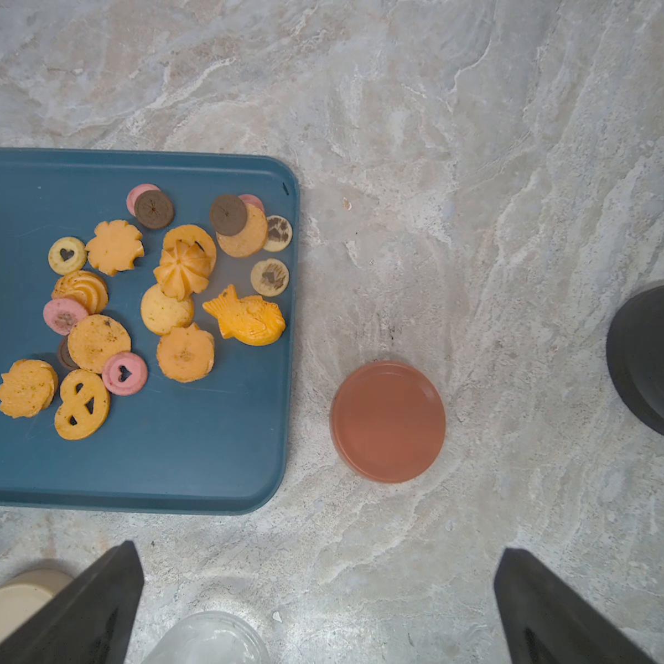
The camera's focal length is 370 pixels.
If one sentence says the tray @ (187, 448) is not left of centre and another says the tray @ (187, 448) is not right of centre, which sentence is correct, the first or the second? Answer: the second
If the arm picks up objects in order from the left of the image to the right, which does it grab first, the terracotta lid @ (386, 416) or the beige lid @ (14, 602)? Answer: the beige lid
With image x growing to the right, if the target is the terracotta lid @ (386, 416) and the gripper is at the beige lid @ (14, 602), is the error (target x minus gripper x) positive or negative? Answer: positive
